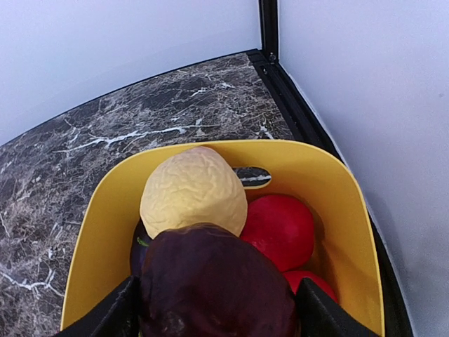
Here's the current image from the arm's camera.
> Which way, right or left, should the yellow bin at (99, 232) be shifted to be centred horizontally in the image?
Right.
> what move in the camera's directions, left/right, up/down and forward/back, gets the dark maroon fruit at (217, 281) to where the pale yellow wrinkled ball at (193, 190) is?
1.5 centimetres to the left, 2.4 centimetres up, 7.0 centimetres forward.
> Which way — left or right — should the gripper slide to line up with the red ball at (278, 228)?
Right.
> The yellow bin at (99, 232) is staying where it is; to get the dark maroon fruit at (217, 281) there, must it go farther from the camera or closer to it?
Farther.
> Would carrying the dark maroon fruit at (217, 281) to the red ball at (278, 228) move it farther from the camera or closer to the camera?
Farther.
